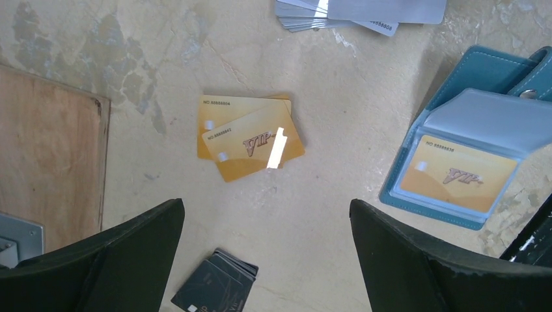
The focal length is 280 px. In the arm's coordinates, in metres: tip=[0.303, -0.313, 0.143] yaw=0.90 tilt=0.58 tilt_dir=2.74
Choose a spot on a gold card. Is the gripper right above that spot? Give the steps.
Gold card: at (457, 175)
Spot straight below the gripper: (291, 149)
Error right in the image ≈ 0.148 m
Error up in the image ≈ -0.016 m
Image right, in the arm's axes = (cos(yaw), sin(yaw)) = (cos(0.90), sin(0.90)) = (0.622, 0.783)
Image up, in the arm's axes = (-sin(yaw), cos(yaw)) = (-0.783, 0.622)
Move = error right × image right + error up × image up = 0.148 × (0.622, 0.783) + (-0.016) × (-0.783, 0.622) = (0.105, 0.106) m
Target = tip + move = (0.303, -0.313) + (0.105, 0.106) = (0.408, -0.207) m
Distance to move = √(0.105² + 0.106²) = 0.149 m
Lined up (within 0.02 m)? 0.149 ≥ 0.02, so no
